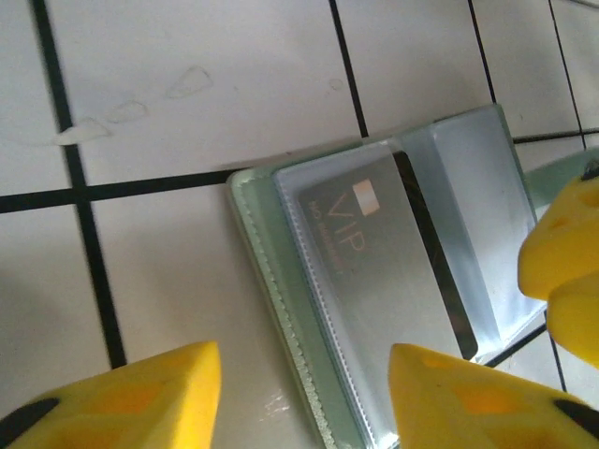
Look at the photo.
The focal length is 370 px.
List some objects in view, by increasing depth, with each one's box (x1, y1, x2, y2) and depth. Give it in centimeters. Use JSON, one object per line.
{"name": "green card holder", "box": [228, 161, 365, 449], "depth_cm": 11.2}
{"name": "gray VIP card", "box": [298, 159, 402, 297], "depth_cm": 12.2}

